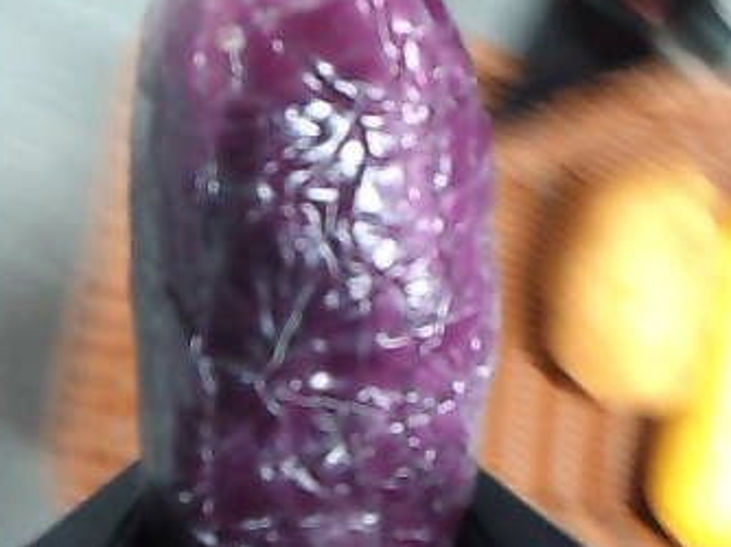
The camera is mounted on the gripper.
<question>What's the distance to the dark purple eggplant near (x=320, y=322) from the camera position?</question>
<answer>8.4 cm</answer>
<question>How far away from the viewer does point (x=167, y=169) sit?</question>
<answer>8.4 cm</answer>
<question>So how far away from us is point (x=607, y=287) in this picture?</question>
<answer>38.4 cm</answer>
<question>What is the distance between the camera and point (x=491, y=235)?</question>
<answer>9.5 cm</answer>
<question>From the viewpoint of this shot, is point (x=659, y=534) under 20 cm away? Answer yes or no.</question>
<answer>no</answer>
